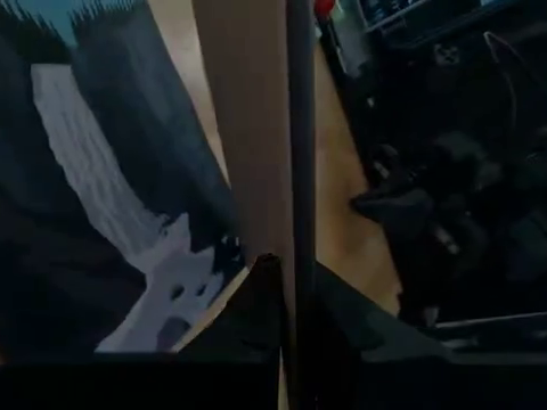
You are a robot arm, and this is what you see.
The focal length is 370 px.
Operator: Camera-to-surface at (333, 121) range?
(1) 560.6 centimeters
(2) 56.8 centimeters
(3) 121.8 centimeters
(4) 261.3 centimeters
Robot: 2
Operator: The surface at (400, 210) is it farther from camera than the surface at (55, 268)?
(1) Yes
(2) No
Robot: 1
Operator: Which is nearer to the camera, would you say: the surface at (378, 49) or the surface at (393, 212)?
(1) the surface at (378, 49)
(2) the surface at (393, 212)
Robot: 2
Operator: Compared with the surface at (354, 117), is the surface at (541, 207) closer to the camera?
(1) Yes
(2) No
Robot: 1
